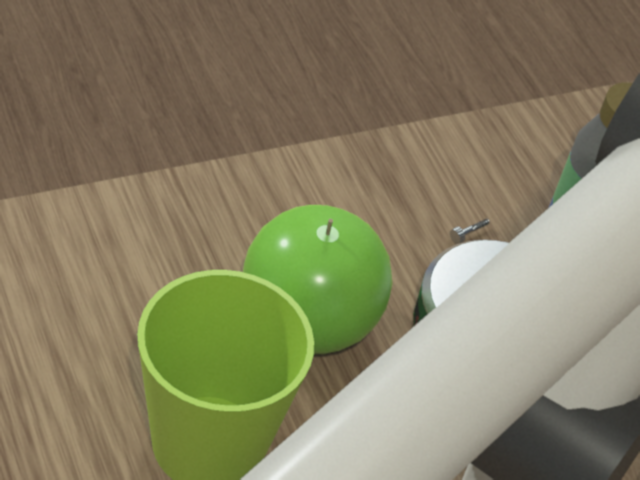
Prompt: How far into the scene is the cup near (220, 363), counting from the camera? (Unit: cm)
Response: Estimated at 76.4 centimeters.

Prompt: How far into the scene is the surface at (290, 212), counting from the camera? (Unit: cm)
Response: Estimated at 79.1 centimeters.

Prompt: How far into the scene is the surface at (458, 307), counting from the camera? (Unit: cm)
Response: Estimated at 49.6 centimeters.

